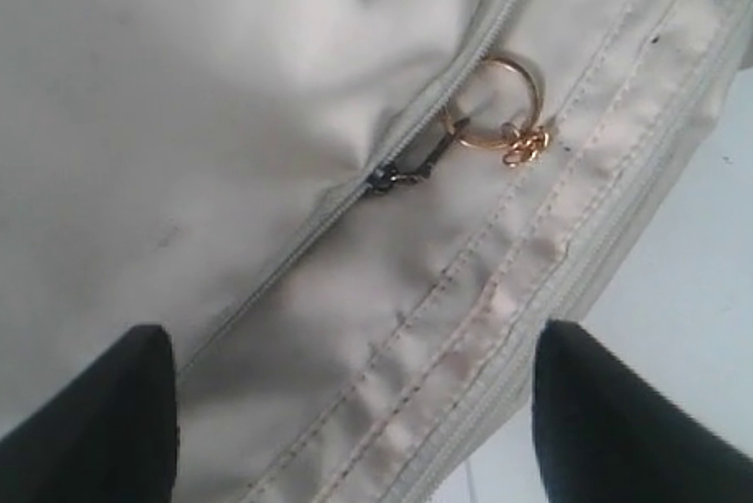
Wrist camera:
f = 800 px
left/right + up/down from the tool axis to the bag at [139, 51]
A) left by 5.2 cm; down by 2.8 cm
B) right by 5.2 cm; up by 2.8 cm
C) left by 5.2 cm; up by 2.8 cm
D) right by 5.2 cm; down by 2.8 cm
C
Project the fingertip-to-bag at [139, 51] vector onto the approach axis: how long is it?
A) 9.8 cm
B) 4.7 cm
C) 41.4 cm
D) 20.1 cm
A
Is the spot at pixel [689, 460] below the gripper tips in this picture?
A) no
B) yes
B
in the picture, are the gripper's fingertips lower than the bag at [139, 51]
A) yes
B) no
A
